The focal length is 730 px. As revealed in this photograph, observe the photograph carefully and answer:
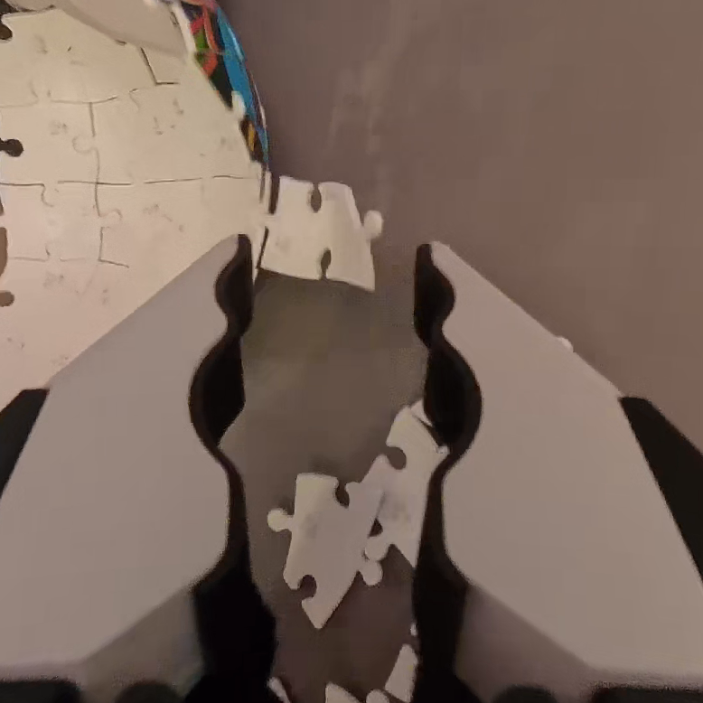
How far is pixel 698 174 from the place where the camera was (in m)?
0.15

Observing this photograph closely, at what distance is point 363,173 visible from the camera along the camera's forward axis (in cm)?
18.8

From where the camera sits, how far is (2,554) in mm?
72

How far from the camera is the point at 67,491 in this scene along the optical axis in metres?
0.08

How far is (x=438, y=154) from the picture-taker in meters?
0.18

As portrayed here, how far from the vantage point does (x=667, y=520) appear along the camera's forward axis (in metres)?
0.08

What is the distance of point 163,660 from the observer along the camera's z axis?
6.9cm
